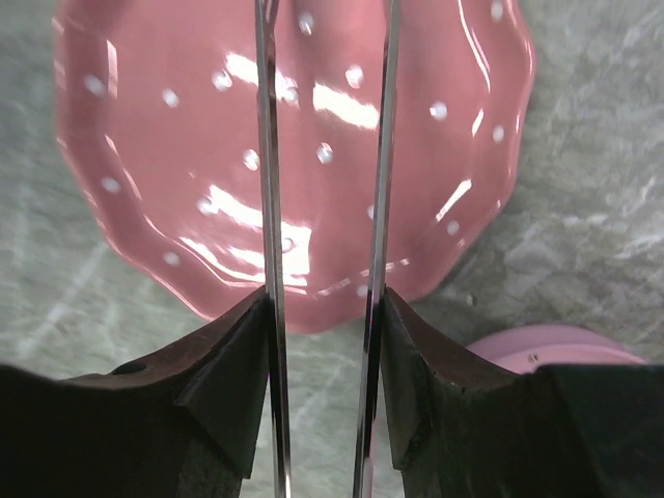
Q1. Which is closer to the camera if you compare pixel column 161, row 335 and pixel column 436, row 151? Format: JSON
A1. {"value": "pixel column 436, row 151"}

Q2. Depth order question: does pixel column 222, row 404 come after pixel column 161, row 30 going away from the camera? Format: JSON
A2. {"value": false}

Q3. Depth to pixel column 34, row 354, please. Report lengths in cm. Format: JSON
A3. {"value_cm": 22.6}

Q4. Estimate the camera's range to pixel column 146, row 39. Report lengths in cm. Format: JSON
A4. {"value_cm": 17.9}

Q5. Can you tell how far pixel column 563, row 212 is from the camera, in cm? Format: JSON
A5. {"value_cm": 18.1}

